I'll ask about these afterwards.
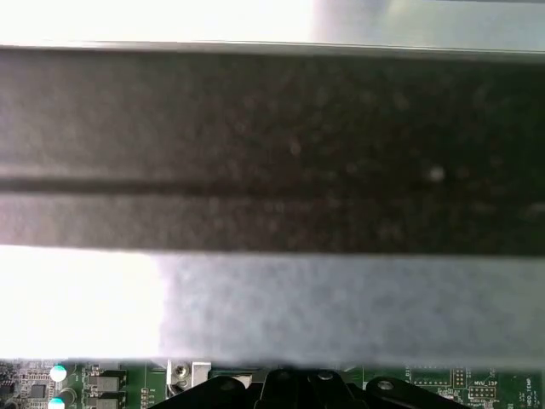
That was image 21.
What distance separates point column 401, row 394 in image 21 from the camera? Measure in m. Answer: 0.094
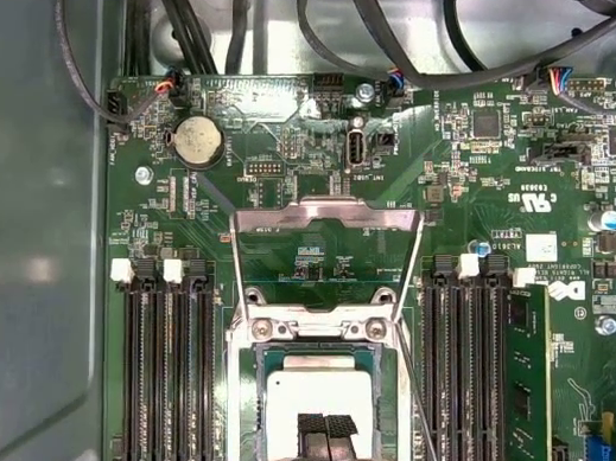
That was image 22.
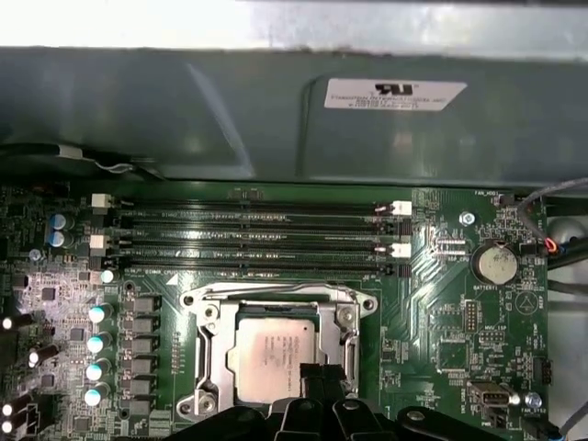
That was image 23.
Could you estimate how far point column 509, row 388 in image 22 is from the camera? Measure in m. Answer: 0.189
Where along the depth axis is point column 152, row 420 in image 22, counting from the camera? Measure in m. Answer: 0.191
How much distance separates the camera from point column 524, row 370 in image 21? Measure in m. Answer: 0.166
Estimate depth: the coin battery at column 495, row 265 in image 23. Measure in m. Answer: 0.186
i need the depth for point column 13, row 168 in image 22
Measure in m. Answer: 0.135
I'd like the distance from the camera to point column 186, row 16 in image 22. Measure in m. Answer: 0.213
